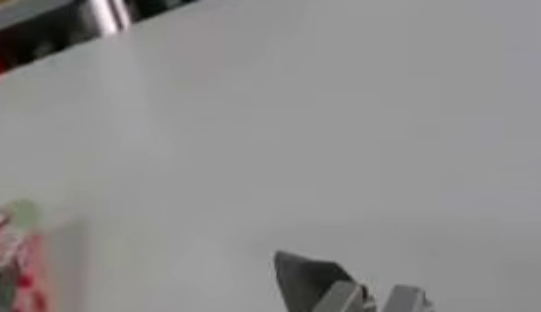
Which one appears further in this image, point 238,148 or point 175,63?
point 175,63

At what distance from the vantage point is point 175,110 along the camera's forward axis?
440 millimetres

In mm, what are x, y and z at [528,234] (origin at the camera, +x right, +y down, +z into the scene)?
(104, 32, 295)

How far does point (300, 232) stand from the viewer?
1.057 feet

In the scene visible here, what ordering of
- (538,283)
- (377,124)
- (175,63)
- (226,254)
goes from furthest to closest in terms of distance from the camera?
(175,63), (377,124), (226,254), (538,283)

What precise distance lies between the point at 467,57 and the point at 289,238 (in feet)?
0.56

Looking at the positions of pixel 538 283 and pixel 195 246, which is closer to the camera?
pixel 538 283

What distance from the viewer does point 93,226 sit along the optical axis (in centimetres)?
36.2

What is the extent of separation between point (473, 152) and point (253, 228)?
11.3cm

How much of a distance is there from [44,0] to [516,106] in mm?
826

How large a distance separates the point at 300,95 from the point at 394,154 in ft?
0.29

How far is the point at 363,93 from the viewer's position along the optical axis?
1.327 feet

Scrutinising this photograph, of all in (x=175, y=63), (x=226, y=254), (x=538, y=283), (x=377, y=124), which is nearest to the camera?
(x=538, y=283)

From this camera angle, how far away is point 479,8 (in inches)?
17.70

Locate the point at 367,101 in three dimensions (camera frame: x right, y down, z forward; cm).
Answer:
(5.4, -3.3, 39.7)

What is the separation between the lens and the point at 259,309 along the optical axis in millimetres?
291

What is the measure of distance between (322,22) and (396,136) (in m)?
0.16

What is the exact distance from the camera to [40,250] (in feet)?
1.13

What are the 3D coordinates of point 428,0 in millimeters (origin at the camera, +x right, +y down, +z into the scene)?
(107, -109, 477)

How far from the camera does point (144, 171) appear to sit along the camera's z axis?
392 mm

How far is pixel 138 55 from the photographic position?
0.52m

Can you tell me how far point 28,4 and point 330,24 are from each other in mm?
677
